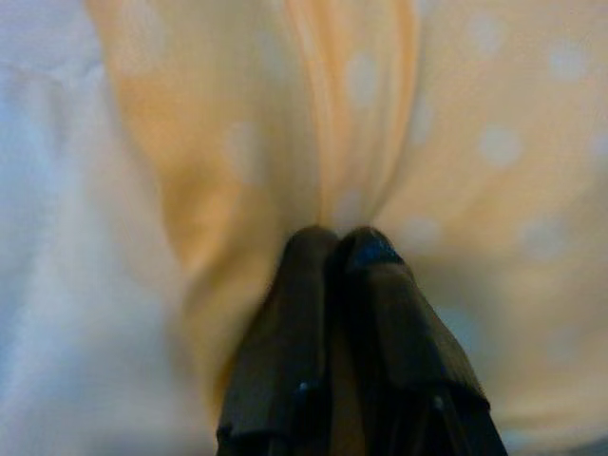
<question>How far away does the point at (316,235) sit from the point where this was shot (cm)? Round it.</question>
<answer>8 cm from the camera.</answer>
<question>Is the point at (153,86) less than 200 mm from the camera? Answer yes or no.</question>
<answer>Yes</answer>
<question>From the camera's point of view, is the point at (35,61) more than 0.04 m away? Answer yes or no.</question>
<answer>Yes</answer>
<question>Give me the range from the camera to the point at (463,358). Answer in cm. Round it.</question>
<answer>It's roughly 6 cm from the lens.</answer>
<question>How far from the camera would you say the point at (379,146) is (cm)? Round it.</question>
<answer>It's roughly 9 cm from the lens.</answer>
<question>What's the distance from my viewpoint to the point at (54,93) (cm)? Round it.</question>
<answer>Roughly 7 cm.</answer>
